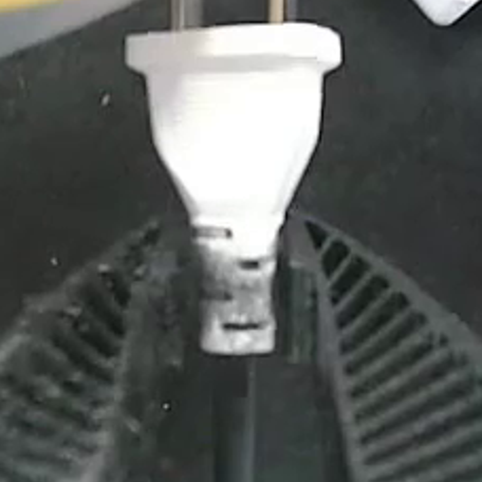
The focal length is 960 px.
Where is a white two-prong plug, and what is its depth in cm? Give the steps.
Pixel: (235, 113)
Edge pixels: (231, 27), (255, 354)
Size in pixels = √((255 − 231)² + (354 − 27)²) = 328 px
Real size ≈ 4.3 cm
Distance = focal length × real size / size in pixels = 960 × 4.3 / 328 = 12.6 cm
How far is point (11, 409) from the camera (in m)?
0.092
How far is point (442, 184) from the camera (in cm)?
21.6
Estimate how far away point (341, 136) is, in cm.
21.4
